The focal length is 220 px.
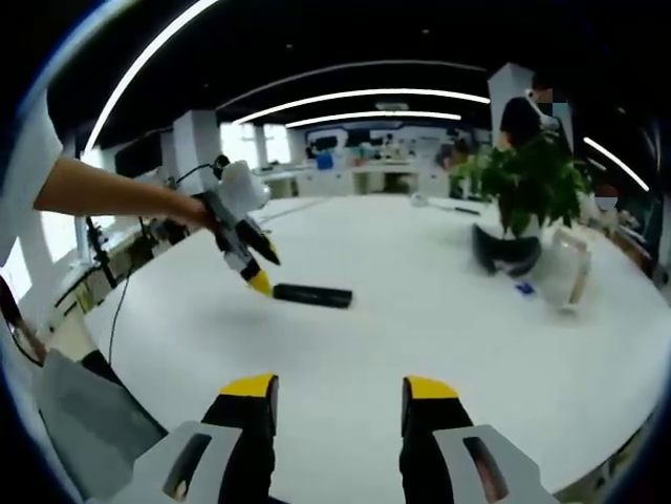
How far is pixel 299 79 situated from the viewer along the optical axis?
9.284 ft

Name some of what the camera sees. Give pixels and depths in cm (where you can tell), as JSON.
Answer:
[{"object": "person", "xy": [524, 116]}, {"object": "potted green plant", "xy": [534, 184]}, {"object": "clear container", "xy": [564, 272]}, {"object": "dark headset", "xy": [503, 255], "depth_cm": 38.1}]

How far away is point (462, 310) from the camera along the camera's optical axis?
313 millimetres

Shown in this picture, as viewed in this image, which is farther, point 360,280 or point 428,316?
point 360,280

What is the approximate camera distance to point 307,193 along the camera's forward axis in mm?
2614

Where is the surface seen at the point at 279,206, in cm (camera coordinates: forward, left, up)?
(106.5, 29.2, 31.6)

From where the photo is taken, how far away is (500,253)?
0.384 m

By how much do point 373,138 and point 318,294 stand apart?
480.0 cm

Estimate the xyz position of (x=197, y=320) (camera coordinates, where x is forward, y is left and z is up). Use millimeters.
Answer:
(345, 258, -96)

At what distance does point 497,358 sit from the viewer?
221 millimetres

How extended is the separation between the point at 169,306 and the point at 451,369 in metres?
0.542

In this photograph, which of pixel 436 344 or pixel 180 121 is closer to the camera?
pixel 436 344

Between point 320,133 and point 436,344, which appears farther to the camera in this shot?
point 320,133

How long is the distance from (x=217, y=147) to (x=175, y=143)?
81.9 centimetres

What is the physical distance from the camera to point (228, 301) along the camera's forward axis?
15.46 inches

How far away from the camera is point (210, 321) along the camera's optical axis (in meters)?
0.343

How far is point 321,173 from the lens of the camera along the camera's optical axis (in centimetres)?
251.3

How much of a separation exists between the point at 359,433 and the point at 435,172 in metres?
2.518
